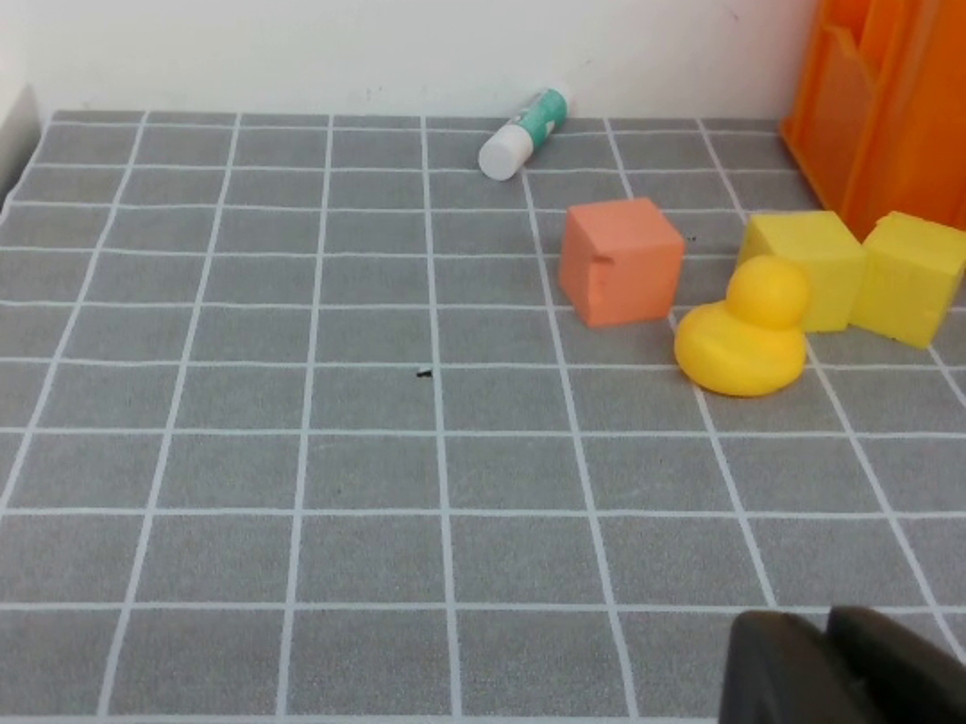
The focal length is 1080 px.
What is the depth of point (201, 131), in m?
0.610
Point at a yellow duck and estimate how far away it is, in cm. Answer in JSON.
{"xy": [741, 347], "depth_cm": 41.5}
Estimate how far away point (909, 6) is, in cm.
44.0
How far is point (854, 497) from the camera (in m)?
0.383
